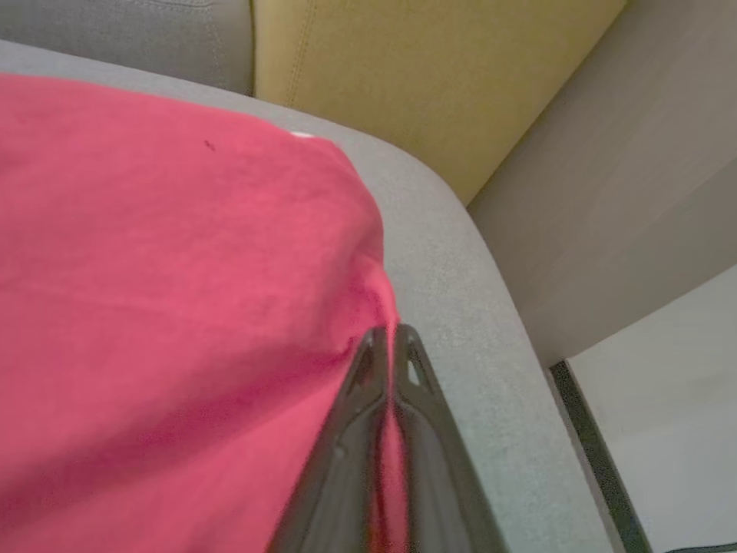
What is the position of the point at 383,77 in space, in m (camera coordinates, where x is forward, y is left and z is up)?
(0.369, -0.014, 0.186)

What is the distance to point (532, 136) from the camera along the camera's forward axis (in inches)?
18.12

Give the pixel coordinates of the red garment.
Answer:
(123, 307)

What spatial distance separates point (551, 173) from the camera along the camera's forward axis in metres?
0.437

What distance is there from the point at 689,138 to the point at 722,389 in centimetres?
35.8

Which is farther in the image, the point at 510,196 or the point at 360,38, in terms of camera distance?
the point at 510,196

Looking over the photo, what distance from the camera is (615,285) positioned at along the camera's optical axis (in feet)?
1.444

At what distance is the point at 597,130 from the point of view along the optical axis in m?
0.389

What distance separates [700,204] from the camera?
1.094 feet

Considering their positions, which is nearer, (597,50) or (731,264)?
(597,50)

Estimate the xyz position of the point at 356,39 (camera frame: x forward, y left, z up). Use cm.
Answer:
(34.1, 1.0, 20.4)

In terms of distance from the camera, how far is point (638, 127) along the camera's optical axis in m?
0.354

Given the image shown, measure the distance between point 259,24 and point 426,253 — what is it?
290mm

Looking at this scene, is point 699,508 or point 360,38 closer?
point 360,38

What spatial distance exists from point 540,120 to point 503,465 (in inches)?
16.39

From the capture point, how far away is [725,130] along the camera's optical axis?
0.291 m

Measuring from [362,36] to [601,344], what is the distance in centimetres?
58.2

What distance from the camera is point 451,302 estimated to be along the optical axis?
0.763ft

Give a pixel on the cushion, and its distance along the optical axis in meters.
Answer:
[450, 292], 0.240 meters
